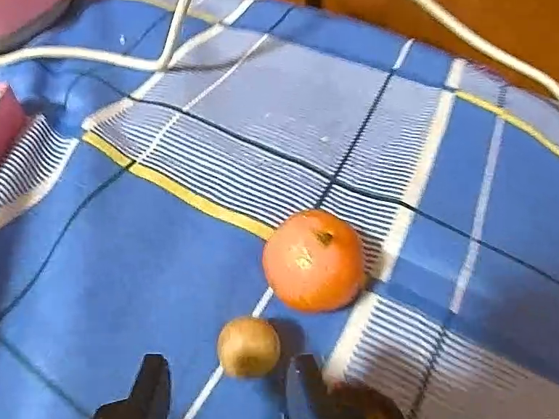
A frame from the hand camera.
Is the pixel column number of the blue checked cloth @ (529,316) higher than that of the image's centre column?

yes

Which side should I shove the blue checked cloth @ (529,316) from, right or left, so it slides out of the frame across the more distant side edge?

right

